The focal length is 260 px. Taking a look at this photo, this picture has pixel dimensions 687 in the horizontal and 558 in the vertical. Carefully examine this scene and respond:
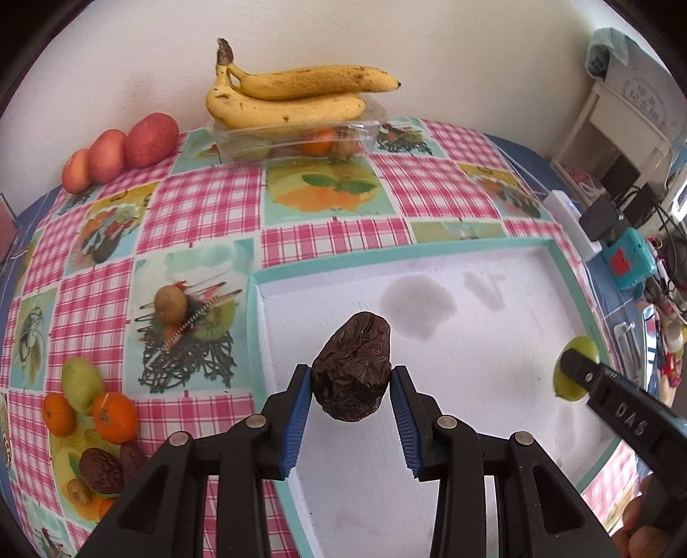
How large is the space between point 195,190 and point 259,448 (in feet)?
0.81

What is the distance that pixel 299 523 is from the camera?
3.76 inches

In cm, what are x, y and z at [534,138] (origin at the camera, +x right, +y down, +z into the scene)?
(41.0, -36.0, 38.5)

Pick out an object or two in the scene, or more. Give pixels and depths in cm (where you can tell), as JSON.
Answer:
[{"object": "dark wrinkled fruit", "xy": [352, 365], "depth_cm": 10.8}, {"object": "green fruit", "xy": [82, 384]}, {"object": "kiwi", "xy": [171, 304], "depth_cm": 14.4}, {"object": "white tray", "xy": [494, 386], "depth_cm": 16.3}]

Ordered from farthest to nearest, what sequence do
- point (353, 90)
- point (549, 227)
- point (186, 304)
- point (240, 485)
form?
point (549, 227)
point (353, 90)
point (186, 304)
point (240, 485)

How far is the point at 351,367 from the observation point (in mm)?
108

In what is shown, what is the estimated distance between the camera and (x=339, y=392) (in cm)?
10.5

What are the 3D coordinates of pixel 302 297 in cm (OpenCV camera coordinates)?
(-3.1, -0.3, 17.6)

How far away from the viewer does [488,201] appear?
0.25 m

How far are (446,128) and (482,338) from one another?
0.35 metres

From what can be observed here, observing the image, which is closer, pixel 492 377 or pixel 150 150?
pixel 492 377

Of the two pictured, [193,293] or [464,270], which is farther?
[464,270]

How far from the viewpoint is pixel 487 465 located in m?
0.06

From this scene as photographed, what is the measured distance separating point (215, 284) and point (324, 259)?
85mm

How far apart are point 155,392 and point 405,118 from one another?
1.506 feet

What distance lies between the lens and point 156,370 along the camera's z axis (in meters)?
0.14

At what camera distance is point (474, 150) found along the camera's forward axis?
326 mm

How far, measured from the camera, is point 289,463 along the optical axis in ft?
0.22
